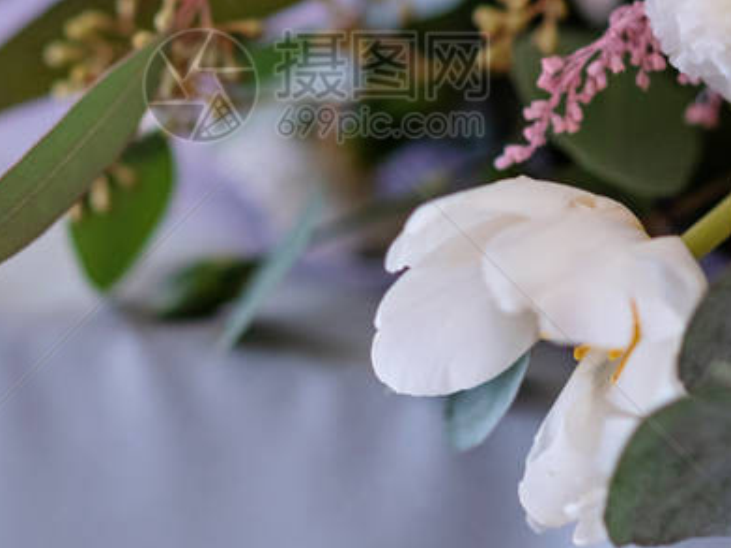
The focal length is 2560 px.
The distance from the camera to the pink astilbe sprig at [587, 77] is 0.523 metres.
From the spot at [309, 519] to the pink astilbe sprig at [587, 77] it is 0.165 metres.
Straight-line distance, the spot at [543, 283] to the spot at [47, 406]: 0.210 metres.
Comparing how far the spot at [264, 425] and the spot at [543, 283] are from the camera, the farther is the spot at [264, 425].
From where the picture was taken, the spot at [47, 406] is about 0.655 metres away.
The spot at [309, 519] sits 0.634 metres from the camera.
